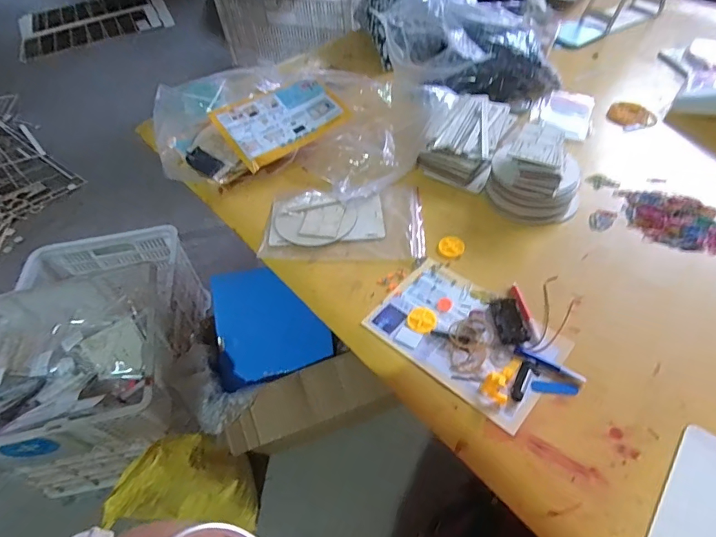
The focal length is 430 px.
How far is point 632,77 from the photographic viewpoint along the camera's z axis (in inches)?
34.41

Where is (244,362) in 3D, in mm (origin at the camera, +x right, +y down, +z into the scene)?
(-270, 224, 1028)

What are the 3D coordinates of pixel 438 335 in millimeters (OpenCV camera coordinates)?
(96, 80, 512)

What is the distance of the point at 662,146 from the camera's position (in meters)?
0.720

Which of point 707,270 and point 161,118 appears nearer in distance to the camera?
point 707,270

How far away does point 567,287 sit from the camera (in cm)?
54.7

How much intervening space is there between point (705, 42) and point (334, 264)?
90.5cm

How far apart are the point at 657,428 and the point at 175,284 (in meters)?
1.125

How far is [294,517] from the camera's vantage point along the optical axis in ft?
3.442

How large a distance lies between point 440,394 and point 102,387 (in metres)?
0.779

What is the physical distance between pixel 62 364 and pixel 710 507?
1101mm

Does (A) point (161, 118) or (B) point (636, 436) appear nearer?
(B) point (636, 436)

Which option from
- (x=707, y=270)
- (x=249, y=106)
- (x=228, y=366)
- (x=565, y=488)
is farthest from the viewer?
(x=228, y=366)

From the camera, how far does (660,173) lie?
2.237 feet

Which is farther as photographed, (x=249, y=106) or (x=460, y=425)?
(x=249, y=106)

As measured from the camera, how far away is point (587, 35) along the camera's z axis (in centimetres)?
100.5

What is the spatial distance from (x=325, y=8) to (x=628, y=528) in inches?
71.70

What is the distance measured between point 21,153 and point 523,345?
8.583 ft

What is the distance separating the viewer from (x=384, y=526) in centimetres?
102.2

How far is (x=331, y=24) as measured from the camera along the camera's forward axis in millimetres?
1710

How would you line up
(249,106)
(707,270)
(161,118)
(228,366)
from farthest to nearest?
(228,366), (161,118), (249,106), (707,270)

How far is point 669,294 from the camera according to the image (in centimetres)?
53.6

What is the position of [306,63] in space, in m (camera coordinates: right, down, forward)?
(-0.120, -0.484, 1.019)
